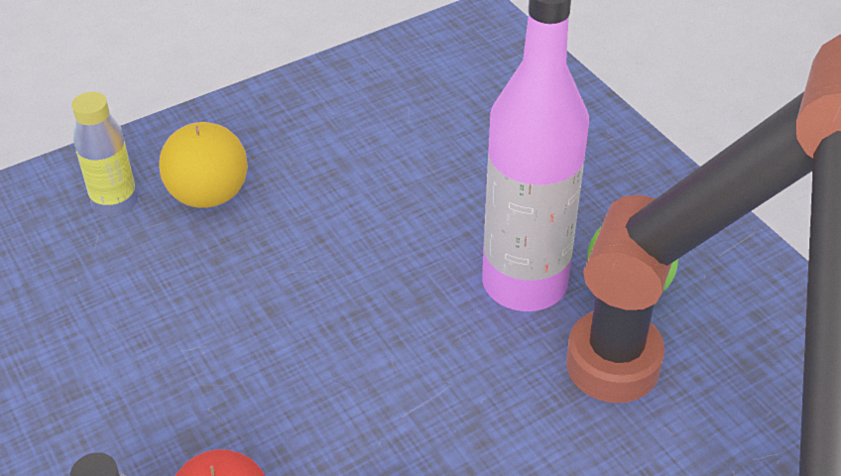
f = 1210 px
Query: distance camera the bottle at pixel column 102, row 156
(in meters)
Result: 1.065 meters
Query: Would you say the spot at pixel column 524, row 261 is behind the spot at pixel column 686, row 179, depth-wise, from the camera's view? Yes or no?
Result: yes
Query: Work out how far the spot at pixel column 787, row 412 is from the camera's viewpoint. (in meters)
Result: 0.963 meters
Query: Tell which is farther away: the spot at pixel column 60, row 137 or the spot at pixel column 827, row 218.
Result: the spot at pixel column 60, row 137
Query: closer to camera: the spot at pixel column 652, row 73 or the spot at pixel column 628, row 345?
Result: the spot at pixel column 628, row 345
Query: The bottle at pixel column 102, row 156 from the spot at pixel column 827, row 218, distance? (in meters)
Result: 0.631 meters
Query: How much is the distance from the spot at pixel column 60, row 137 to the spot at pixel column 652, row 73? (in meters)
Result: 1.169 meters
